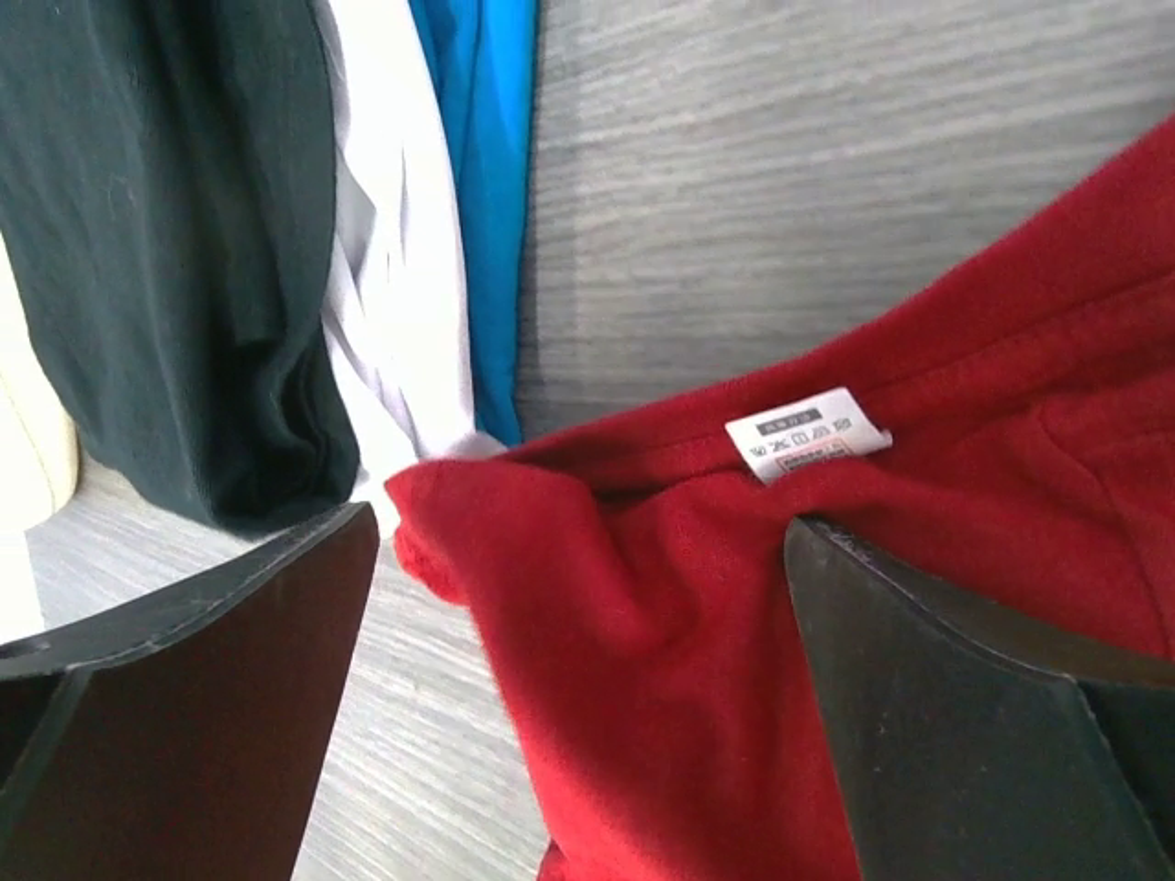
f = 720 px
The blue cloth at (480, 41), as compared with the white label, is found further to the left in the image.
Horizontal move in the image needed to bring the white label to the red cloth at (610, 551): left.
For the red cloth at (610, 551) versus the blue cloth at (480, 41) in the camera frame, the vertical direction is down.
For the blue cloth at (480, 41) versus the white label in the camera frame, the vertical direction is up.
